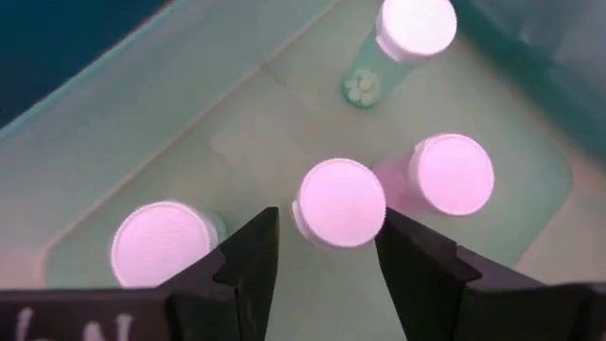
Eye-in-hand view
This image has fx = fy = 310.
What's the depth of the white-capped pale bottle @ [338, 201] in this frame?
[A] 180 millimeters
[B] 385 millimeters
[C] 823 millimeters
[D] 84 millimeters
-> D
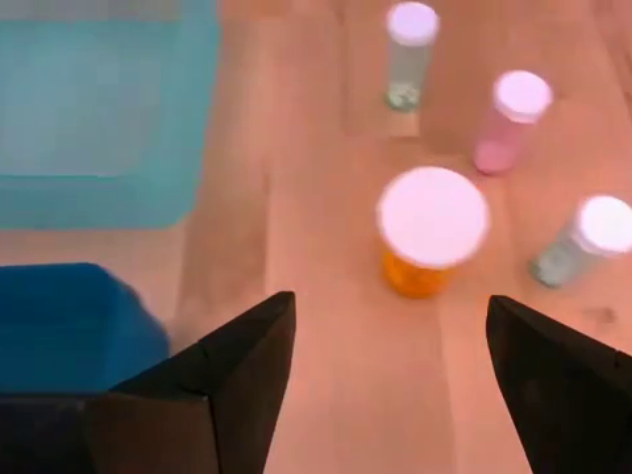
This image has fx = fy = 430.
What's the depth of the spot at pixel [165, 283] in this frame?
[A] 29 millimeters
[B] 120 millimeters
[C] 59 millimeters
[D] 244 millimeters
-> D
